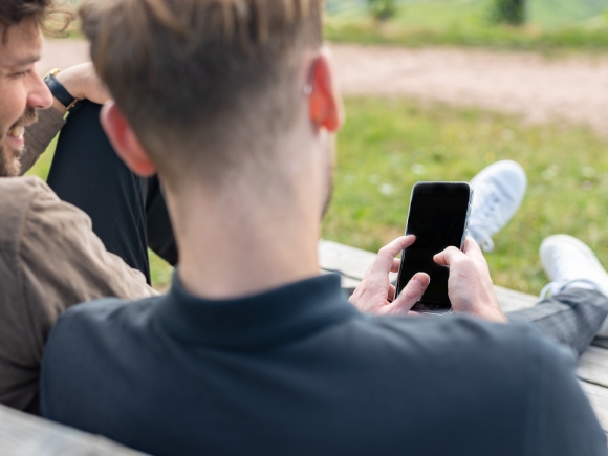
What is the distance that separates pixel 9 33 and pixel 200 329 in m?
0.71

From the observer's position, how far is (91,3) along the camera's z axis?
0.99m

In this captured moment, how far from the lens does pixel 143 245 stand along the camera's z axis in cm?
212

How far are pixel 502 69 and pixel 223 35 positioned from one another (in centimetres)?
1038

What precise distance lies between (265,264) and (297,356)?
115 mm

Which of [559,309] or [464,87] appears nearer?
[559,309]

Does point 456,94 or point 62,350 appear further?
point 456,94

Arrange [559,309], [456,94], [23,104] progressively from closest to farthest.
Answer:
[23,104] < [559,309] < [456,94]

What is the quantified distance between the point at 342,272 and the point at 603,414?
1060 mm

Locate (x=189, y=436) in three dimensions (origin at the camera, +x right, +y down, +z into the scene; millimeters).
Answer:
(-141, 255, 1021)

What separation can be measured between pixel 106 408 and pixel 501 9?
17.7 m

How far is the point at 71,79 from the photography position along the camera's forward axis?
2051 millimetres

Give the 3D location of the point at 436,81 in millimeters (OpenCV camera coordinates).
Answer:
(1618, -1804, 10465)

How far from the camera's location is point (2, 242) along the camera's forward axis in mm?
1160

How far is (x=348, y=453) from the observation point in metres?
0.96

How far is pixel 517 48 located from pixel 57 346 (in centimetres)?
1156

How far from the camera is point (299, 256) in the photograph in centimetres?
103

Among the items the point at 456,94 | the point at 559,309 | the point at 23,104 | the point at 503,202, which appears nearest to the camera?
the point at 23,104

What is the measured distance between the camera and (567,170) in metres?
6.25

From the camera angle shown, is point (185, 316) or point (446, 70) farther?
point (446, 70)

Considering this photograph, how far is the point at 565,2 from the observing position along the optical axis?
225 ft

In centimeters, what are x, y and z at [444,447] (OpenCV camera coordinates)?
(15, 24, 95)

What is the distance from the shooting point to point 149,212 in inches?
90.8
